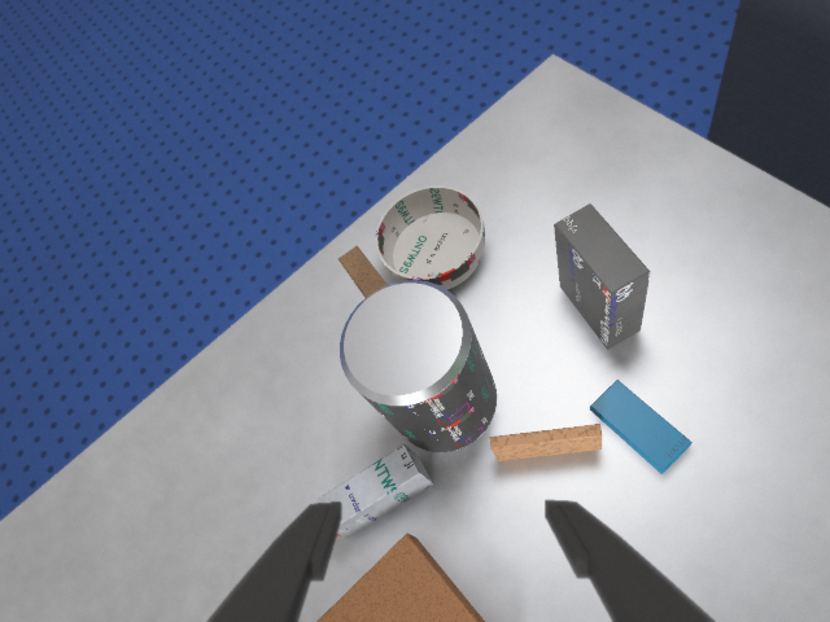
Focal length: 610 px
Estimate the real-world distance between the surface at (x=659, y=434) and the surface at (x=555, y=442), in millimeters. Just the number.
65

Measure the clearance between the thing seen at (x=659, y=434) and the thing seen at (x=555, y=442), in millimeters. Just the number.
9

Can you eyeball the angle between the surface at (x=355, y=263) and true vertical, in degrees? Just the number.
90

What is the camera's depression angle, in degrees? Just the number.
60

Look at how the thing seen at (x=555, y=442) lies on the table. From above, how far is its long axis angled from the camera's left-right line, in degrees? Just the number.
3

